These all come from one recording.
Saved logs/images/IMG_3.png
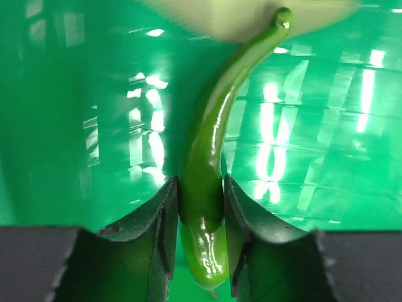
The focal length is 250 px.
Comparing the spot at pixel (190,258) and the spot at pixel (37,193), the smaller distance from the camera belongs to the spot at pixel (190,258).
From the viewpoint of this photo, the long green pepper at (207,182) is 12.4 cm away.
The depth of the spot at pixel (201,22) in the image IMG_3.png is 12.1 cm.
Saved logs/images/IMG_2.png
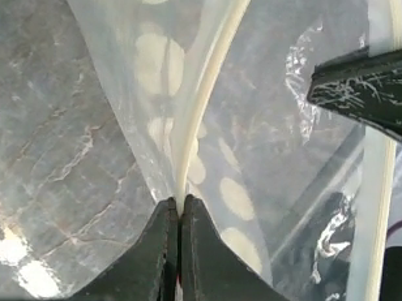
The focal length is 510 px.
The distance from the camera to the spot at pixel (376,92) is 18.2 cm.
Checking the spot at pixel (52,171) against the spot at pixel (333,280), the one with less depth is the spot at pixel (52,171).
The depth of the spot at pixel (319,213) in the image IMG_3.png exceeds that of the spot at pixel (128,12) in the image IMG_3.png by 5.2 cm.
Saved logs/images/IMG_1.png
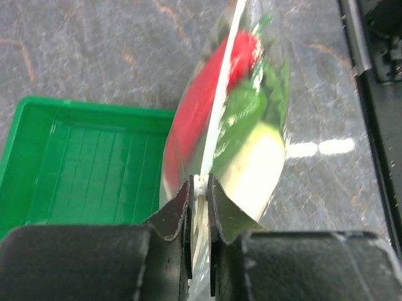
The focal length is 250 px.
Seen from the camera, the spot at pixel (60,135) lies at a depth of 39.3 cm.
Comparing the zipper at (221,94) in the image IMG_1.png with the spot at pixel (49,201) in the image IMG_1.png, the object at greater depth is the spot at pixel (49,201) in the image IMG_1.png.
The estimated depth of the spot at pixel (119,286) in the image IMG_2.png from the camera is 8.5 cm.
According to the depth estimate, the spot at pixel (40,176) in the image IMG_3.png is 15.5 cm from the camera.
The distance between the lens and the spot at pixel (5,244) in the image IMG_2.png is 29.8 cm.
